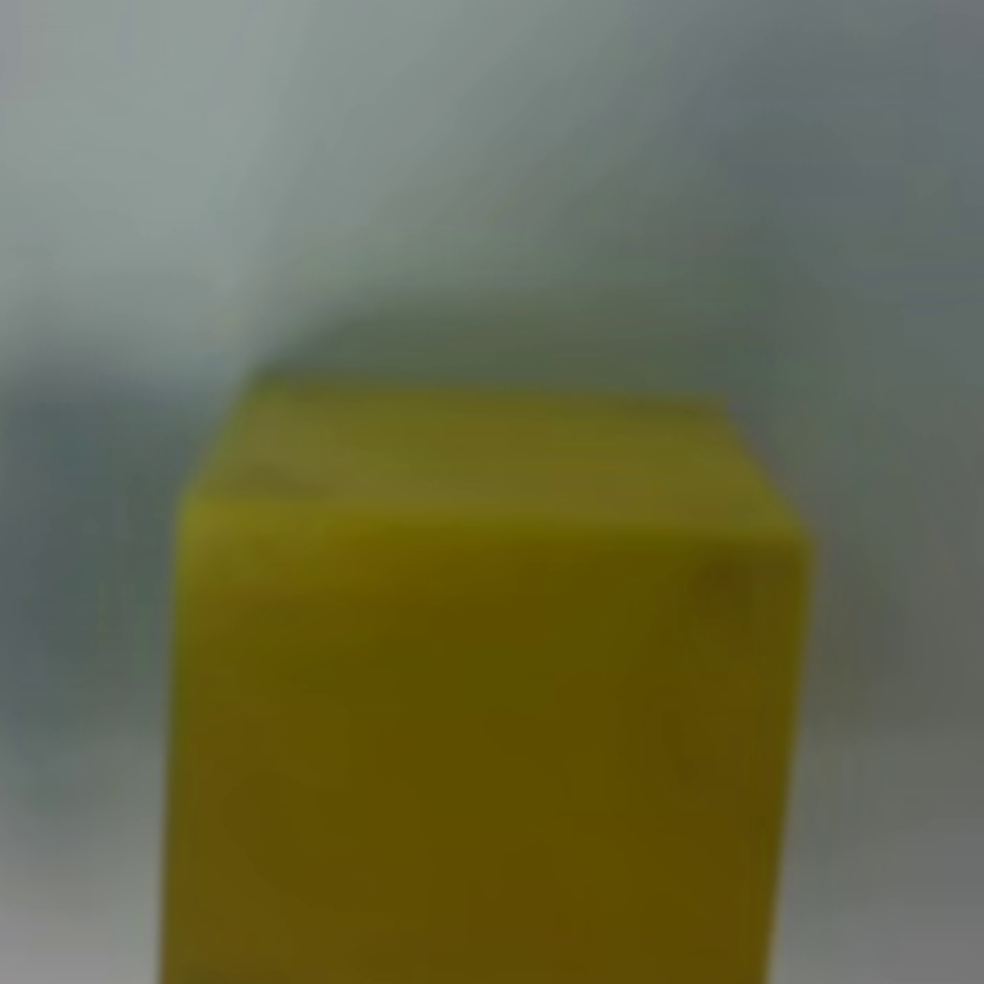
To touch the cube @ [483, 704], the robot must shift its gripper 3 millimetres to the right, 11 millimetres up and 5 millimetres back.
